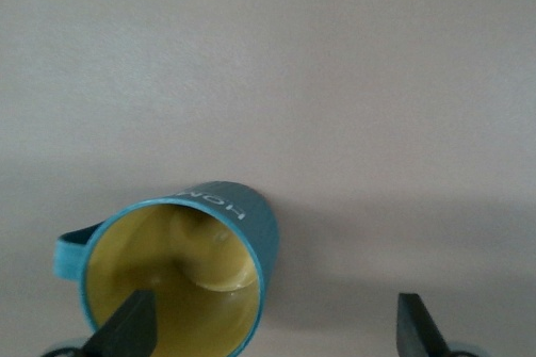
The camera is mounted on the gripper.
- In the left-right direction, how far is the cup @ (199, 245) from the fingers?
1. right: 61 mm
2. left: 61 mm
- 2
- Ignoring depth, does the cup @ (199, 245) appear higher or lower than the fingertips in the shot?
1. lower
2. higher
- 2
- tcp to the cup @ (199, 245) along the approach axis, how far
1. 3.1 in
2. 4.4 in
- 2
